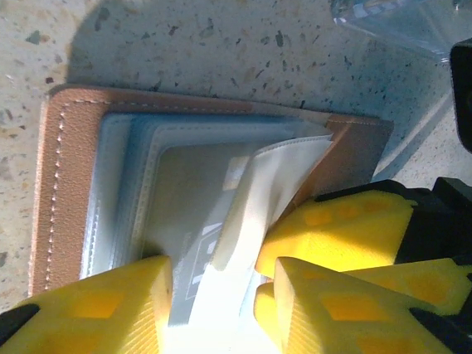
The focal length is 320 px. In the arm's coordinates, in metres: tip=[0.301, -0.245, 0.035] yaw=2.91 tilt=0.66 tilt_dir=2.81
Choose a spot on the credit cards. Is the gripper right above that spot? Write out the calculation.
Credit cards: at (189, 205)
Where the gripper would land: (193, 241)
Offset right in the image ≈ -0.001 m
Offset up in the image ≈ 0.016 m
Image right, in the arm's axes = (cos(yaw), sin(yaw)) = (cos(2.91), sin(2.91)) = (-0.973, 0.230)
Image up, in the arm's axes = (-sin(yaw), cos(yaw)) = (-0.230, -0.973)
Move = offset right × image right + offset up × image up = -0.001 × (-0.973, 0.230) + 0.016 × (-0.230, -0.973) = (-0.003, -0.016) m
New position = tip + move = (0.301, -0.245) + (-0.003, -0.016) = (0.298, -0.261) m
Length of the move = √((-0.003)² + (-0.016)²) = 0.016 m
Lined up (within 0.02 m)? 0.016 < 0.02, so yes
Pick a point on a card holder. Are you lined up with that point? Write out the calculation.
Card holder: at (65, 188)
Where the gripper would land: (193, 241)
Offset right in the image ≈ -0.030 m
Offset up in the image ≈ 0.029 m
Image right, in the arm's axes = (cos(yaw), sin(yaw)) = (cos(2.91), sin(2.91)) = (-0.973, 0.230)
Image up, in the arm's axes = (-sin(yaw), cos(yaw)) = (-0.230, -0.973)
Move = offset right × image right + offset up × image up = -0.030 × (-0.973, 0.230) + 0.029 × (-0.230, -0.973) = (0.023, -0.035) m
New position = tip + move = (0.301, -0.245) + (0.023, -0.035) = (0.324, -0.280) m
Length of the move = √(0.023² + (-0.035)²) = 0.042 m
Lined up (within 0.02 m)? 0.042 ≥ 0.02, so no
